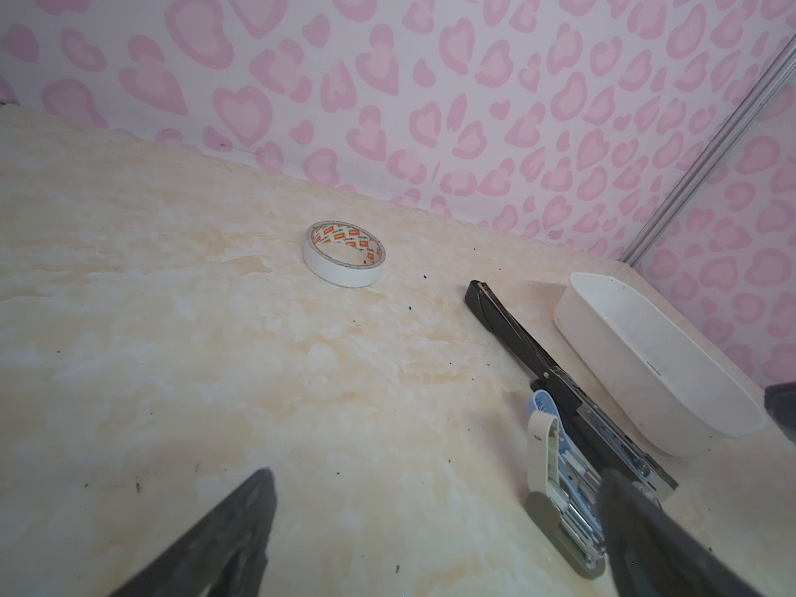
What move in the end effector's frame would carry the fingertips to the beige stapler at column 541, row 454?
right: 82 mm, then down: 118 mm, then forward: 108 mm
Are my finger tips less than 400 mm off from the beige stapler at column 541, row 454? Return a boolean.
true
